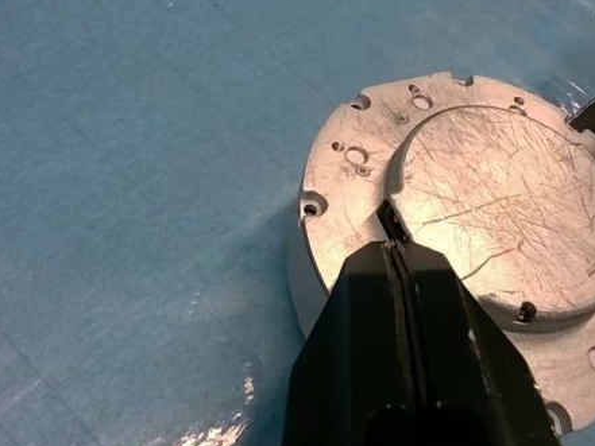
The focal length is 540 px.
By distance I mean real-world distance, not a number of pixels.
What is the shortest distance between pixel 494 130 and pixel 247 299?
0.076m

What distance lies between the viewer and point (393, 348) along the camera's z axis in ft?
0.221

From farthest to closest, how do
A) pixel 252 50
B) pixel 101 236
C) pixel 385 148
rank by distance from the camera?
pixel 252 50, pixel 101 236, pixel 385 148

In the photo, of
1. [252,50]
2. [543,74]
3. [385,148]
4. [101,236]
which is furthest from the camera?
[543,74]

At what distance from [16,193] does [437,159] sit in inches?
4.41

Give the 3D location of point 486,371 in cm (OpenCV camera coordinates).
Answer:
(2.3, 1.8, 6.4)

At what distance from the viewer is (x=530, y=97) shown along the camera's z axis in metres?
0.135

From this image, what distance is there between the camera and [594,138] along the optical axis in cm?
12.9

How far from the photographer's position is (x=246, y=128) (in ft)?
0.564

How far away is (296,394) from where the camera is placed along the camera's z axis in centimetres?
7.3

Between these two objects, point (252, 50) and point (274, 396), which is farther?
point (252, 50)

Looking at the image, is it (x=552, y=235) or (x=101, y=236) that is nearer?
(x=552, y=235)

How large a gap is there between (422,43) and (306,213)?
0.450 ft

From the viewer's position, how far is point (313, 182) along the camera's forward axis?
112 millimetres

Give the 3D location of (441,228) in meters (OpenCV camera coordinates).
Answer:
(0.028, 0.001, 0.103)

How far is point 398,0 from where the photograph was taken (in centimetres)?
22.9

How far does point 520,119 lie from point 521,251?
0.039 meters

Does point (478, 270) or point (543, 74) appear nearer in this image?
point (478, 270)

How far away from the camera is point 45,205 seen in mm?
148

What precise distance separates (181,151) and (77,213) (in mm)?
34

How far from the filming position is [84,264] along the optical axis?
14.1 cm

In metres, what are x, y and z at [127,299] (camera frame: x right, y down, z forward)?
(-0.042, 0.019, 0.139)
